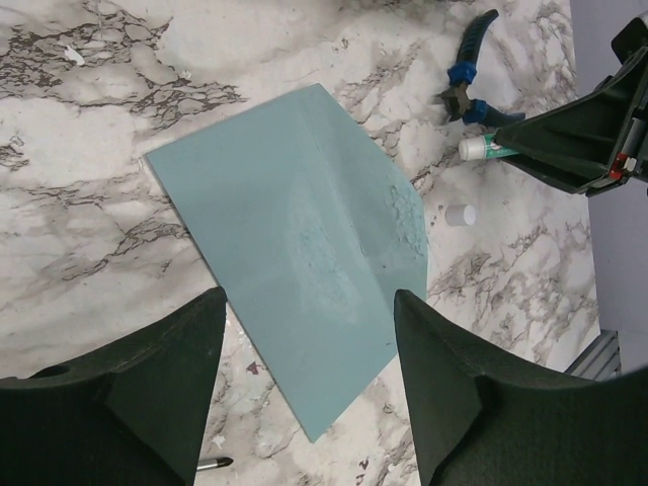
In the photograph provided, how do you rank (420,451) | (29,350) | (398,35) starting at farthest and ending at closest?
(398,35)
(29,350)
(420,451)

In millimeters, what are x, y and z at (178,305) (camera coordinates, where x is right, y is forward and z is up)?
(-84, 224, -32)

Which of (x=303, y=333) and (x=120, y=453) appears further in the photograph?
(x=303, y=333)

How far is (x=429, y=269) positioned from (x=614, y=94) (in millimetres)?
193

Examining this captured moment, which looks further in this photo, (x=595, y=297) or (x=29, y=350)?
(x=595, y=297)

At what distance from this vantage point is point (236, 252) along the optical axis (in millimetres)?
245

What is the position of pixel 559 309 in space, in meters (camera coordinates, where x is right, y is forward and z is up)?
(0.318, 0.540, -0.084)

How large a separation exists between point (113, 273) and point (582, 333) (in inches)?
25.30

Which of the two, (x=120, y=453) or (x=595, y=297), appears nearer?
(x=120, y=453)

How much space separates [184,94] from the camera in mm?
226

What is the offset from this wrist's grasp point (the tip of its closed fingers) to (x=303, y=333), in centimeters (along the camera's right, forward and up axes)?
(-1.0, 12.7, -4.1)

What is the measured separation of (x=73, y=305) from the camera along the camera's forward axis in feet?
0.631

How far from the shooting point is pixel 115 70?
204 millimetres

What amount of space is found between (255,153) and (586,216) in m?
0.564

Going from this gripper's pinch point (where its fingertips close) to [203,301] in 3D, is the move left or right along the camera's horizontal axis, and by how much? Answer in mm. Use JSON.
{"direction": "left", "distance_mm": 33}

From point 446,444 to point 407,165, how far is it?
28.7 centimetres

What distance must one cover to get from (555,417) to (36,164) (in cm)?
22.1

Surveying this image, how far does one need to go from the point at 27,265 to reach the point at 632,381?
0.221m

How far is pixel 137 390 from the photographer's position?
0.079m

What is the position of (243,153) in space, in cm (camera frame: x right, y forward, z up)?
(-5.2, 24.7, 5.9)

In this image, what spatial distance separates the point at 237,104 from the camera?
24.6cm

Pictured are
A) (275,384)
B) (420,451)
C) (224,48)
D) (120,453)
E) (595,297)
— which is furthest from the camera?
(595,297)

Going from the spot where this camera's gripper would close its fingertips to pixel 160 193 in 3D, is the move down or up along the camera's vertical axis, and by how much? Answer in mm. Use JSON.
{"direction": "up", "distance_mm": 49}

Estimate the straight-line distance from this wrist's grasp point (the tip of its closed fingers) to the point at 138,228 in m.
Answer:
0.117

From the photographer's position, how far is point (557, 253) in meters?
0.538

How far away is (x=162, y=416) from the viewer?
0.091 metres

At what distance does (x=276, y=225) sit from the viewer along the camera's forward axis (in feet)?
0.860
